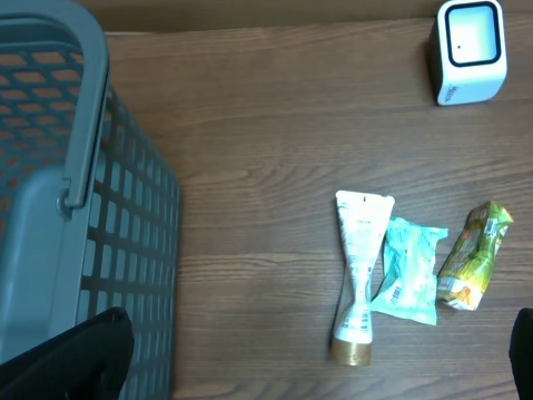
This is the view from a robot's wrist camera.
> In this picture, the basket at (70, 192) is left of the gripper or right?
left
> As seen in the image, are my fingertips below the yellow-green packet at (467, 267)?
Yes.
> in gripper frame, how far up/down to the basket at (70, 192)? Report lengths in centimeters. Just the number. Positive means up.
-2.3
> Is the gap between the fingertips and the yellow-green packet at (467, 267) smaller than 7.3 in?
No.
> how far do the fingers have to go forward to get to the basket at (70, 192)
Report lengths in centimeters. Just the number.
13.5
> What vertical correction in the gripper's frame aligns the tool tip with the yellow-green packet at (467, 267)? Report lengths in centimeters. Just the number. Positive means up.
-18.6
